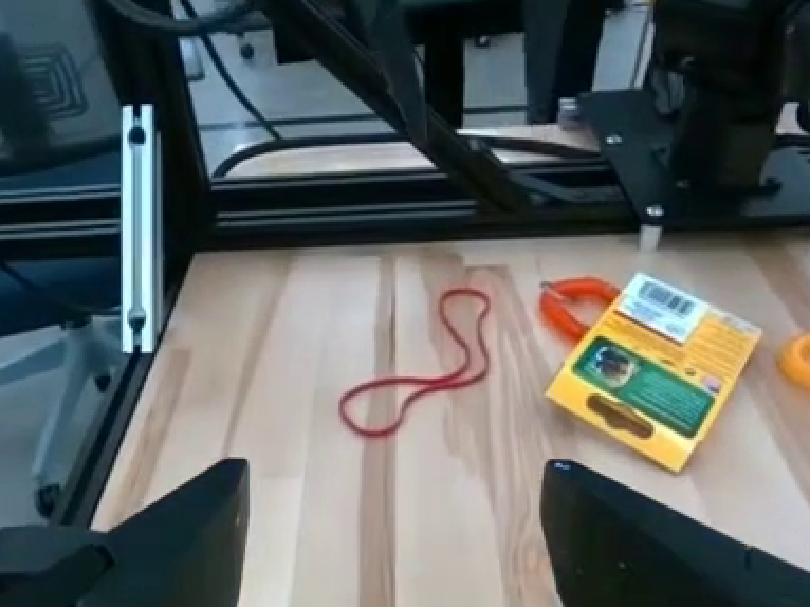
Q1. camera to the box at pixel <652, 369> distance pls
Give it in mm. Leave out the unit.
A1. 339

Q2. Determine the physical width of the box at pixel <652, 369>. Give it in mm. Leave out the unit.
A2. 71

